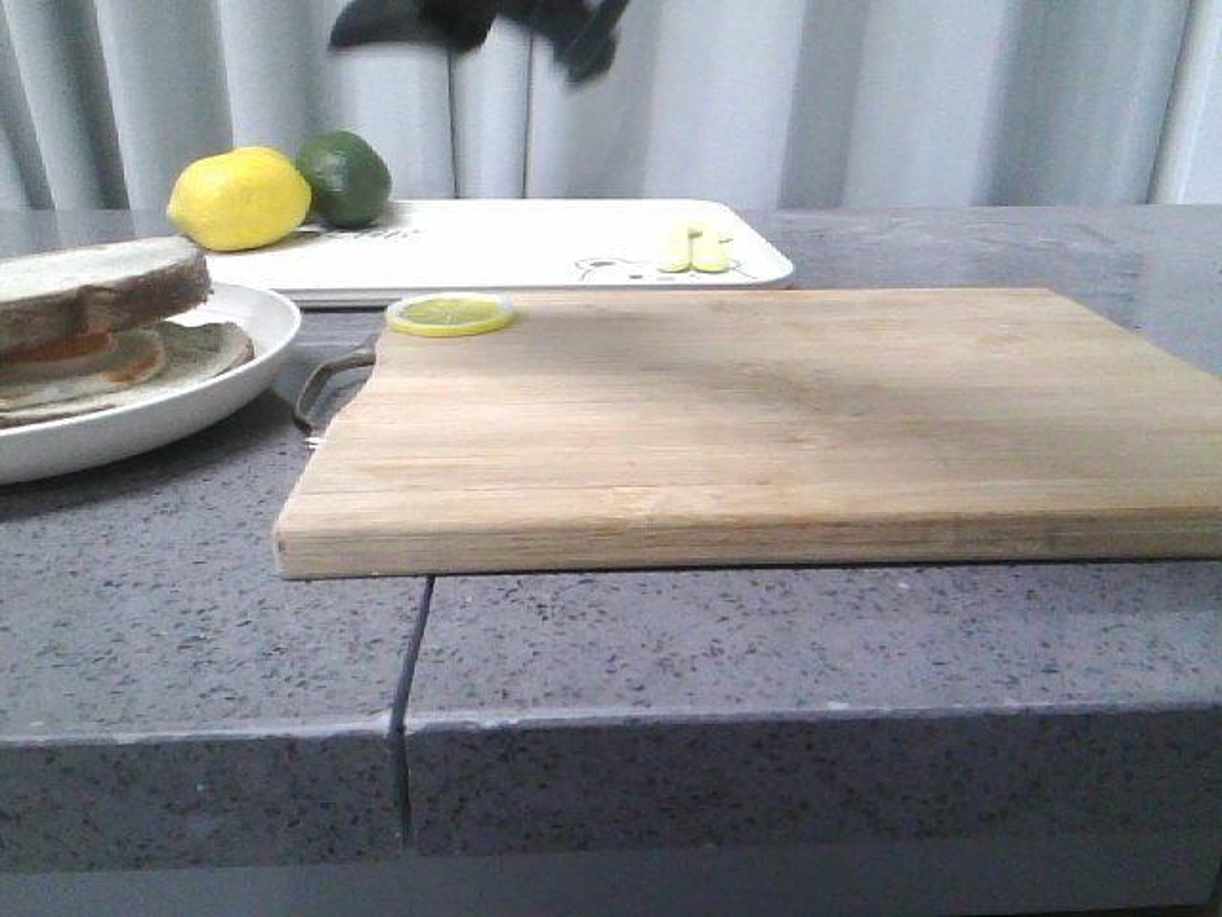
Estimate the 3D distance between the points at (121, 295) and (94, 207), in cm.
56.9
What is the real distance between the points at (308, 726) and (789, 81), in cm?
72.2
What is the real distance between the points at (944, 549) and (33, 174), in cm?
86.2
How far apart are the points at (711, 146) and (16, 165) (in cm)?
59.2
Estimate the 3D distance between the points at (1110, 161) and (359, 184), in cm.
62.2
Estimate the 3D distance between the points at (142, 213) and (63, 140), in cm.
7.9
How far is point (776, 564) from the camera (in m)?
0.260
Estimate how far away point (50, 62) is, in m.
0.750
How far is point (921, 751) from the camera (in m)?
0.215
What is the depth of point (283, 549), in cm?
25.1
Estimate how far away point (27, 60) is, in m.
0.741
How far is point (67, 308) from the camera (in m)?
0.314
